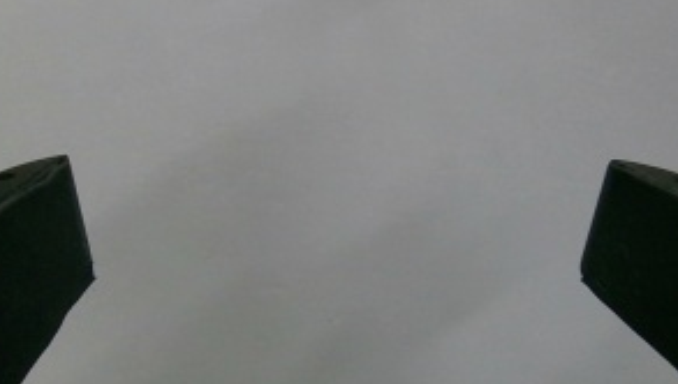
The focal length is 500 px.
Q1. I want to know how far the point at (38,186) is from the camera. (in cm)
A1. Around 7.3 centimetres

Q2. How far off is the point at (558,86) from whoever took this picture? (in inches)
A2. Around 8.8 inches

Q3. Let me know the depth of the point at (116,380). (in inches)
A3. Around 6.0 inches

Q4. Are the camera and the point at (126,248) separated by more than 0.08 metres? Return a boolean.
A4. True

